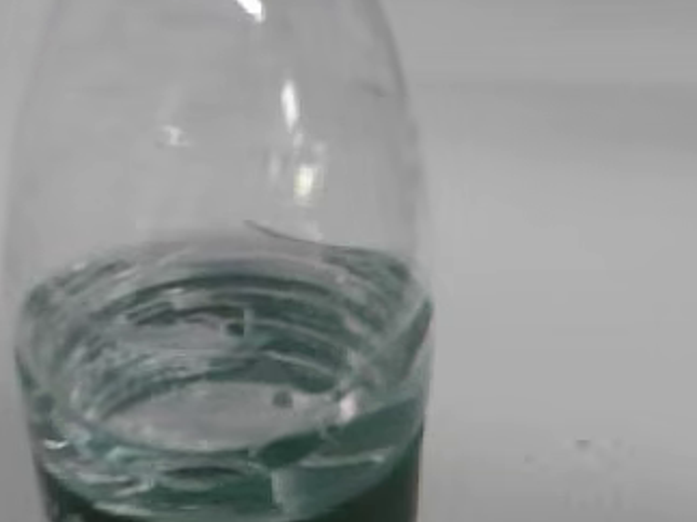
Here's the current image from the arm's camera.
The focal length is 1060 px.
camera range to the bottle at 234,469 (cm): 12.5
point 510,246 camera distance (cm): 34.5
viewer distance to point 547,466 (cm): 25.0
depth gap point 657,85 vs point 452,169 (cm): 8.4
